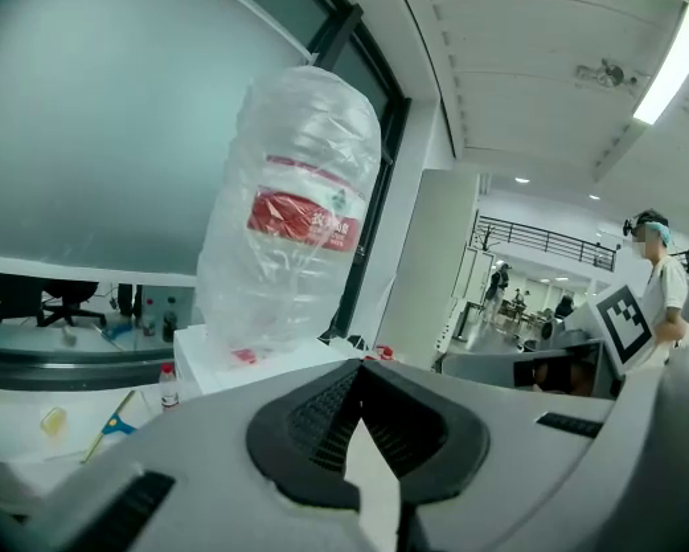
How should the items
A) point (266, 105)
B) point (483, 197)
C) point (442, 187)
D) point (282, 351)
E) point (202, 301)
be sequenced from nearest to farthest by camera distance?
point (266, 105) → point (202, 301) → point (282, 351) → point (442, 187) → point (483, 197)

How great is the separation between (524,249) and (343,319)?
585.1 cm

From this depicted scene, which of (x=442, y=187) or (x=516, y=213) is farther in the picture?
(x=516, y=213)

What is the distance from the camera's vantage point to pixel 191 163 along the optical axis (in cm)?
56.6

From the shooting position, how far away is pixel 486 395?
0.202ft

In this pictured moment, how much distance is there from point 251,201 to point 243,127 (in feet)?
0.361

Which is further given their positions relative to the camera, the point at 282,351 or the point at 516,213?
the point at 516,213

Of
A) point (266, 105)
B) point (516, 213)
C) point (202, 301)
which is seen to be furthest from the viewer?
point (516, 213)

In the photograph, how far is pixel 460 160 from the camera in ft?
7.288

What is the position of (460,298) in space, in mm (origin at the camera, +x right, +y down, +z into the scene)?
(922, 191, 1439)

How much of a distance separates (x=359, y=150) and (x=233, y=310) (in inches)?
11.40

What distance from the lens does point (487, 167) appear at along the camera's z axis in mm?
2056

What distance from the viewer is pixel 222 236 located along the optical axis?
240 mm

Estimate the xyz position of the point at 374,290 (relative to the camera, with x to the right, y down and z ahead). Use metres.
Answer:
(0.233, 0.114, 1.521)

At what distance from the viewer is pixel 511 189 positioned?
13.453 ft

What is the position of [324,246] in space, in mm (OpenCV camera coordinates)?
(-28, -41, 278)

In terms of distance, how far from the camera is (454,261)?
1.201 m

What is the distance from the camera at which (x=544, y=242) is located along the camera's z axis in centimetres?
403.8

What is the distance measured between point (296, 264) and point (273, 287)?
44mm

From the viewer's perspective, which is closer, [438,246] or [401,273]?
[438,246]

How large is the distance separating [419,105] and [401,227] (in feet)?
3.883

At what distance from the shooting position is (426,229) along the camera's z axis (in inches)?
51.65

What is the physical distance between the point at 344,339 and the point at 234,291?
1476mm
